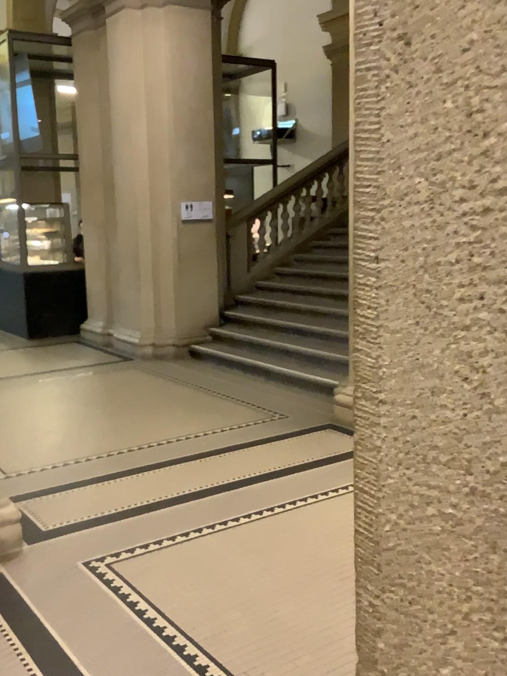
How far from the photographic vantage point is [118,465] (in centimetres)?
480

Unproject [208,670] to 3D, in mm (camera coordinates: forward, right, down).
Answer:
(2695, -160, 1189)

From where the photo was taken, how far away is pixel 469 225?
0.34 meters

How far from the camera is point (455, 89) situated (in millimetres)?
338

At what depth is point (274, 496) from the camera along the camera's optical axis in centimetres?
433

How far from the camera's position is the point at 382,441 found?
400mm

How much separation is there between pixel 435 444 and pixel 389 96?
17cm

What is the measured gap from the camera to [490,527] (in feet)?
1.16

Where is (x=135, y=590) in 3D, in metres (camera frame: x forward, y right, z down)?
(3.28, -0.52, 1.11)

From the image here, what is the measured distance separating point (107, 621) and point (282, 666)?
0.76m

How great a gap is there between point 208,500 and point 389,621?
398 cm

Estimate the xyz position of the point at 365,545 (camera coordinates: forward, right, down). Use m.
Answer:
(0.42, 0.06, 0.11)

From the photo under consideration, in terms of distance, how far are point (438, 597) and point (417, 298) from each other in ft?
0.50

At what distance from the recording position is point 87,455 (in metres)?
4.96

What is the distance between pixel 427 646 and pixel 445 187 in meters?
0.24

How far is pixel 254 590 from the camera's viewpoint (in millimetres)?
3281

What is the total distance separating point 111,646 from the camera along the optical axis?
285 cm
